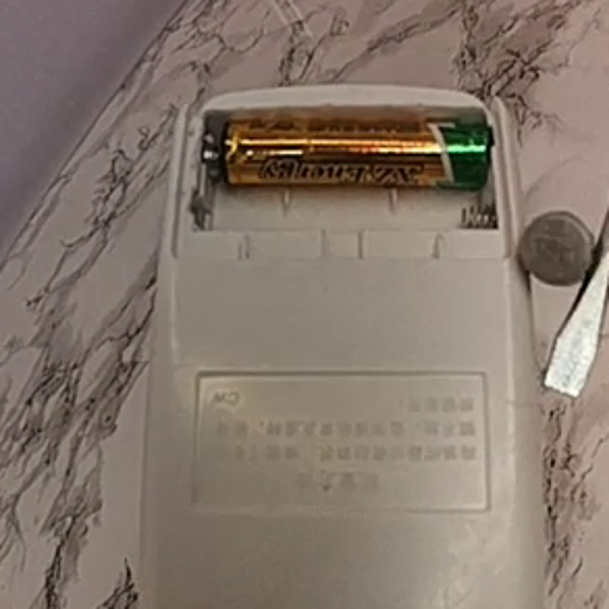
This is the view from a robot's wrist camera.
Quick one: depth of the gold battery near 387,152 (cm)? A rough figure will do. 10
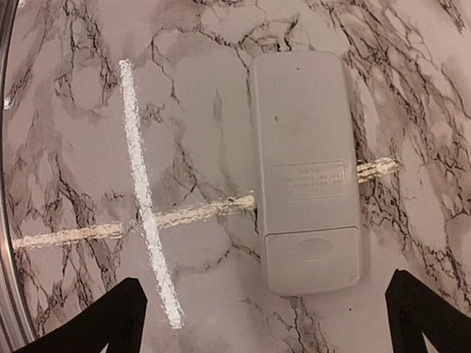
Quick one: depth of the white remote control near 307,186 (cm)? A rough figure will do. 14
